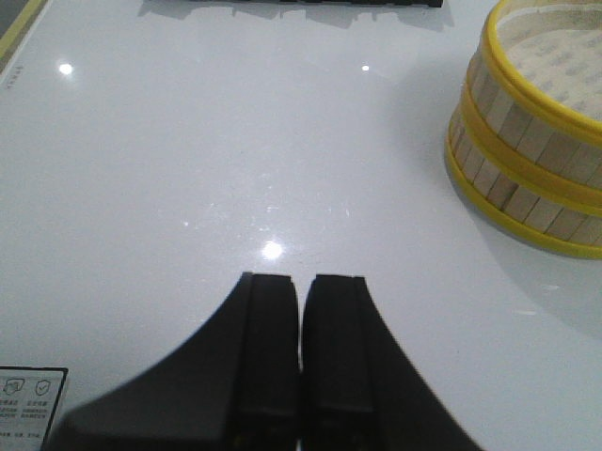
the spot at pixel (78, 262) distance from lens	376 mm
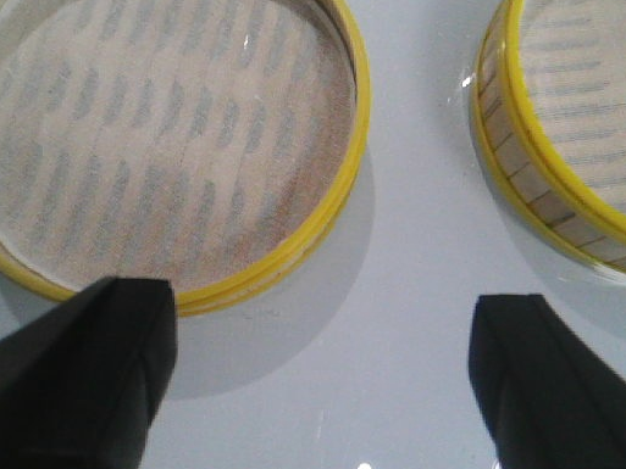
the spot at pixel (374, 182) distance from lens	355 mm
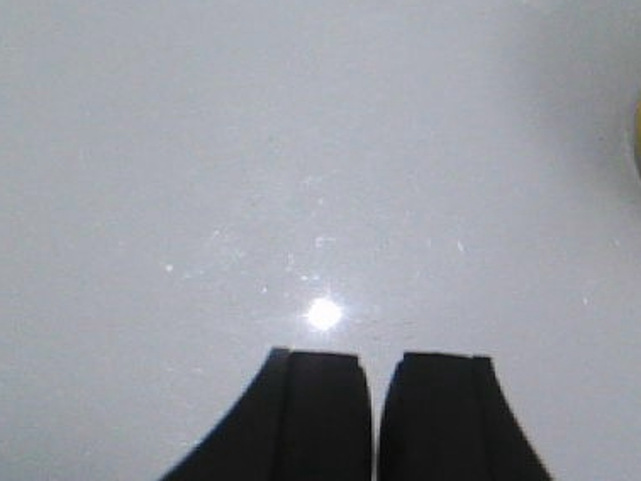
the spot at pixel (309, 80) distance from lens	485 mm
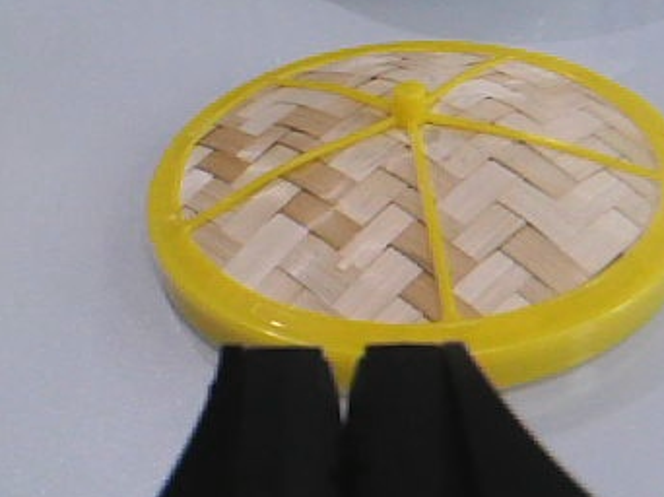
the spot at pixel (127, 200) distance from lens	423 mm
